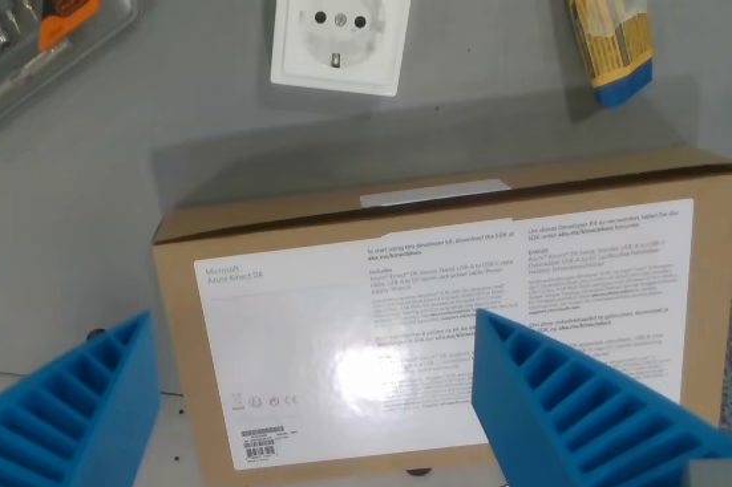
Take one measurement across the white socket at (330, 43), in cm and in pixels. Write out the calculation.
Real size ≈ 6.1 cm
Opposite edges: (272, 40), (403, 48)
Apparent size = √((403 − 272)² + (48 − 40)²) = 131 px
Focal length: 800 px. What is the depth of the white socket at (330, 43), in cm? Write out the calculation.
Distance = focal length × real size / apparent size = 800 × 6.1 / 131 = 37.3 cm
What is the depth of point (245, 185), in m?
0.45
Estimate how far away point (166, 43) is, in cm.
41.9
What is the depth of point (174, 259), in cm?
40.5
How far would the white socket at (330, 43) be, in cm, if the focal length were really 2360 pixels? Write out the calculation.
Distance = focal length × real size / apparent size = 2360 × 6.1 / 131 = 109.9 cm
